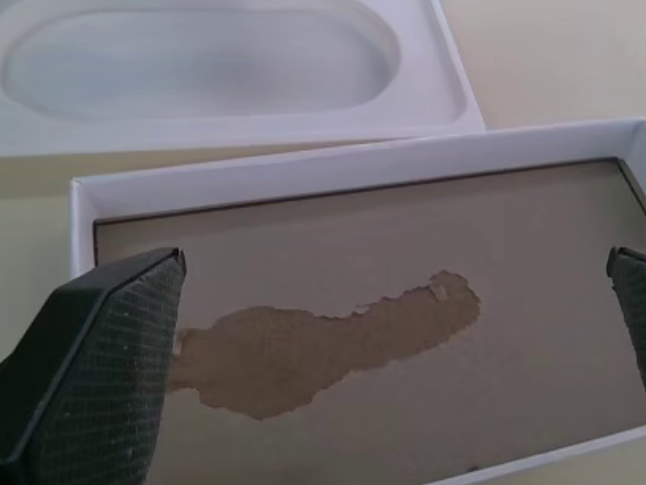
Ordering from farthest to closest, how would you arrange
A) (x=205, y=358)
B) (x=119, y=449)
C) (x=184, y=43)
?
(x=184, y=43) > (x=205, y=358) > (x=119, y=449)

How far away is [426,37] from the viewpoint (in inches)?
9.40

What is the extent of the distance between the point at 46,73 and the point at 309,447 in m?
0.148

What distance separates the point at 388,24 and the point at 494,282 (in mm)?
114

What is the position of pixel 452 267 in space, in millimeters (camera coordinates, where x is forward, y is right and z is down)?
(185, 39, 7)

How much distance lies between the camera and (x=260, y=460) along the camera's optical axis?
148 mm

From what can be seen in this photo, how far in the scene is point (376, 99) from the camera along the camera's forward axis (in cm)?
21.9

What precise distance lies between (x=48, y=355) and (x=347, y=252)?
0.409ft

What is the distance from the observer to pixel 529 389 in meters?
0.165

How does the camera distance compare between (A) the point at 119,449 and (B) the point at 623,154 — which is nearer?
(A) the point at 119,449

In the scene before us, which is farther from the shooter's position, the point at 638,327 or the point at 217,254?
the point at 217,254

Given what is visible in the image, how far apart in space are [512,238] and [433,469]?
7.8 centimetres

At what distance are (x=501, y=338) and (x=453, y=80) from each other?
0.333ft

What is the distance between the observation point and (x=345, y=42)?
0.761ft

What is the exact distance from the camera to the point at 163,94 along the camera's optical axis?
209 mm

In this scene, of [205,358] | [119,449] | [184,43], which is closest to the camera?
[119,449]

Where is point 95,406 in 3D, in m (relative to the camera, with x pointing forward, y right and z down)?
(0.068, -0.024, 0.018)

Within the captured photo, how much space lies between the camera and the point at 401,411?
160 millimetres

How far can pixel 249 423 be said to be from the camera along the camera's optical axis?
0.154m

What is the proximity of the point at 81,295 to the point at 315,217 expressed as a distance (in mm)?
119

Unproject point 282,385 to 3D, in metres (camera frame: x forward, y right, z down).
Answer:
(0.160, -0.010, 0.036)

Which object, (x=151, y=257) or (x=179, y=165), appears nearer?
(x=151, y=257)

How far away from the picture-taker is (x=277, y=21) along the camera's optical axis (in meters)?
0.234
